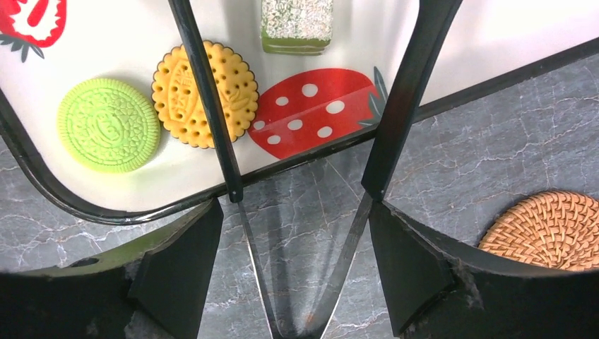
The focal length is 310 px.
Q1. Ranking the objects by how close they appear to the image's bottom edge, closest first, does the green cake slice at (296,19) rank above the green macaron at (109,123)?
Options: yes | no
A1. no

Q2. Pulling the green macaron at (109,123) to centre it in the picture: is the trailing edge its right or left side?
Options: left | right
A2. left

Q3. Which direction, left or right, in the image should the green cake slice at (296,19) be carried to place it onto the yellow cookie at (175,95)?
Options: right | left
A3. left

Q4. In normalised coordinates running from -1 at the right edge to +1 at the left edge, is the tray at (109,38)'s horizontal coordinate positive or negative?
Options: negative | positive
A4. positive

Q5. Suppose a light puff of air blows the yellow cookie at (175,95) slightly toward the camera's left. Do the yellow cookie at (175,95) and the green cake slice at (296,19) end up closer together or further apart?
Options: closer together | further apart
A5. further apart

